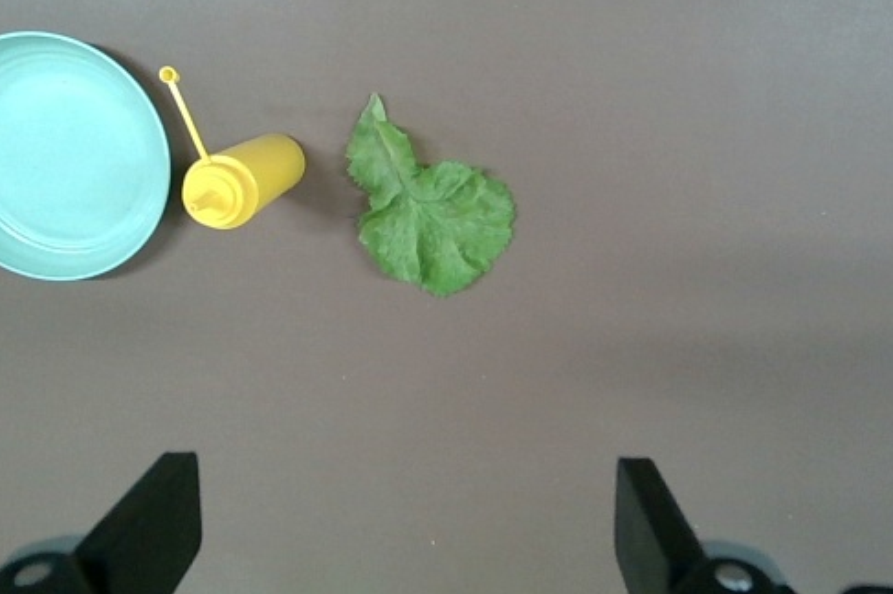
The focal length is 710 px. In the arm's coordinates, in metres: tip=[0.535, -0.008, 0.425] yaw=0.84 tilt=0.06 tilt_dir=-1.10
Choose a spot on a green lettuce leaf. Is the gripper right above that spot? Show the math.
Green lettuce leaf: pixel (431, 213)
Spot straight below the gripper: (455, 200)
Error right in the image ≈ -0.019 m
Error up in the image ≈ -0.010 m
Image right, in the arm's axes = (cos(yaw), sin(yaw)) = (cos(0.84), sin(0.84)) = (0.667, 0.745)
Image up, in the arm's axes = (-sin(yaw), cos(yaw)) = (-0.745, 0.667)
Move = error right * image right + error up * image up = -0.019 * (0.667, 0.745) + (-0.010) * (-0.745, 0.667) = (-0.005, -0.021) m
Goal = tip + move = (0.535, -0.008) + (-0.005, -0.021) = (0.530, -0.029) m
Length of the move = sqrt((-0.005)^2 + (-0.021)^2) = 0.022 m
Lined up (within 0.02 m)? 0.022 >= 0.02, so no
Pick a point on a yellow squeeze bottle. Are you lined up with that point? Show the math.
Yellow squeeze bottle: pixel (241, 182)
Spot straight below the gripper: (455, 200)
Error right in the image ≈ -0.129 m
Error up in the image ≈ 0.033 m
Image right, in the arm's axes = (cos(yaw), sin(yaw)) = (cos(0.84), sin(0.84)) = (0.667, 0.745)
Image up, in the arm's axes = (-sin(yaw), cos(yaw)) = (-0.745, 0.667)
Move = error right * image right + error up * image up = -0.129 * (0.667, 0.745) + 0.033 * (-0.745, 0.667) = (-0.111, -0.074) m
Goal = tip + move = (0.535, -0.008) + (-0.111, -0.074) = (0.424, -0.082) m
Length of the move = sqrt((-0.111)^2 + (-0.074)^2) = 0.133 m
Lined up (within 0.02 m)? 0.133 >= 0.02, so no
